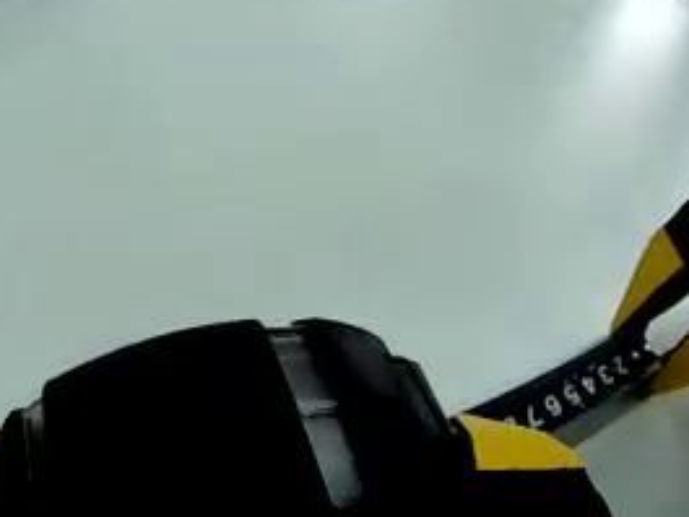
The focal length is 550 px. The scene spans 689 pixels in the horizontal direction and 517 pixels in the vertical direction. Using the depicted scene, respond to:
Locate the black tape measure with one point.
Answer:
(217,494)

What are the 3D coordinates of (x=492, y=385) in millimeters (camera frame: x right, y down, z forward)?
(55, 47, 193)

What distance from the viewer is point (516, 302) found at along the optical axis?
22.5cm

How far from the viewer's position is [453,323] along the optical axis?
20.9cm

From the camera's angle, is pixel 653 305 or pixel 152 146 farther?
pixel 152 146

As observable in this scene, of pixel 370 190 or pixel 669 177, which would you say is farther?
pixel 669 177

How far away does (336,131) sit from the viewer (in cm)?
28.1

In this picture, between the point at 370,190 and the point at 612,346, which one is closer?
the point at 612,346

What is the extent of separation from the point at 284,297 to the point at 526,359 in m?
0.097

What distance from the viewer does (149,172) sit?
0.226 meters

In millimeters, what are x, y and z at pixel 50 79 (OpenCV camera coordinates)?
(-159, -96, 257)

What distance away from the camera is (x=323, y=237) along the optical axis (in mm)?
224

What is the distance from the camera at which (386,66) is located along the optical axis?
350 millimetres

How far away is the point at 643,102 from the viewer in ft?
1.442

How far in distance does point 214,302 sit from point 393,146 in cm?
13.9

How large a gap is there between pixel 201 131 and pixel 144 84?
5.3 cm

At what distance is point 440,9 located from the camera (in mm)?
469
